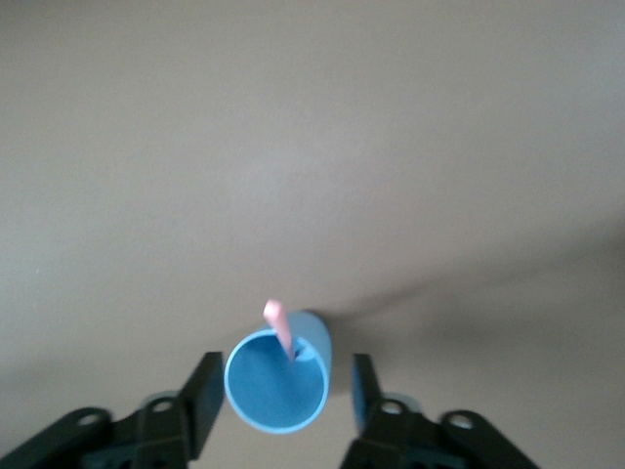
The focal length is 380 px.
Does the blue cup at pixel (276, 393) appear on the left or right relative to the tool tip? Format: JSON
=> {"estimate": "left"}
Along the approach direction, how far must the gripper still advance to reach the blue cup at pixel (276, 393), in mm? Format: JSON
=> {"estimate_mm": 142}
